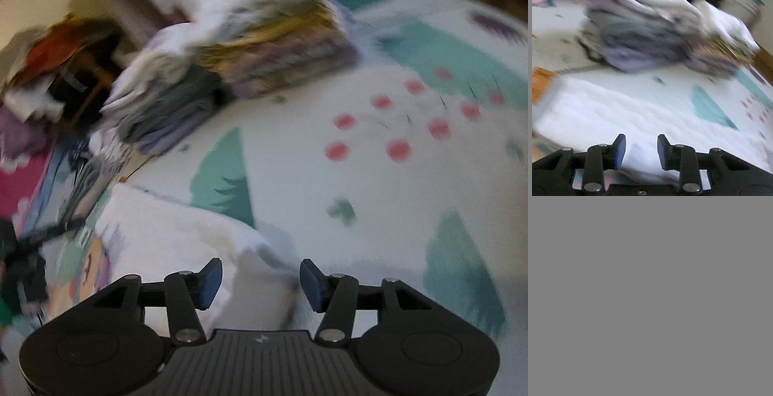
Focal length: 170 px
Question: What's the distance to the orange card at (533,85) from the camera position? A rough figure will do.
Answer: Around 23 cm

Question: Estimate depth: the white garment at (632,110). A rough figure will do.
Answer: Around 25 cm

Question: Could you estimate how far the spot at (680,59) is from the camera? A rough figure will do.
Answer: Around 48 cm

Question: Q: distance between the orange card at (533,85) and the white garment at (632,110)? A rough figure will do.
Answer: Around 18 cm

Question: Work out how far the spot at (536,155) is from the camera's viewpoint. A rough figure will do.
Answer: Around 16 cm

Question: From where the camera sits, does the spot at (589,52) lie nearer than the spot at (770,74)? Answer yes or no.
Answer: Yes

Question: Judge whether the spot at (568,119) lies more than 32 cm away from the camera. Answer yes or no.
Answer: No

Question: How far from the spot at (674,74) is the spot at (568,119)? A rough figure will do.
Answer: Around 29 cm

